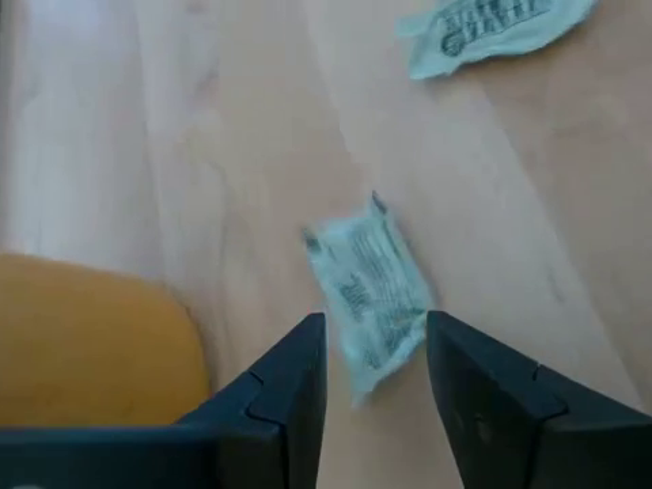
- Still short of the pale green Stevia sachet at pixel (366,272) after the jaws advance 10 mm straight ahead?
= Yes
